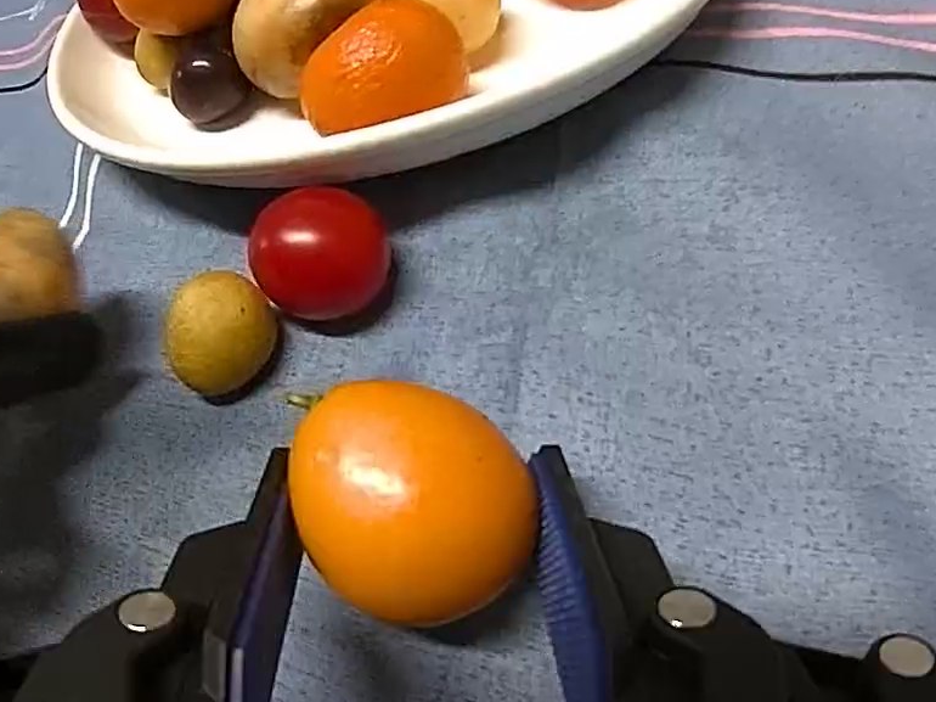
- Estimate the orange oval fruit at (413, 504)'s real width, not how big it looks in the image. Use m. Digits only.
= 0.035
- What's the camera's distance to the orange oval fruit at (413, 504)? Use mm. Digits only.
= 95
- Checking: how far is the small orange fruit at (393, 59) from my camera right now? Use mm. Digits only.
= 171
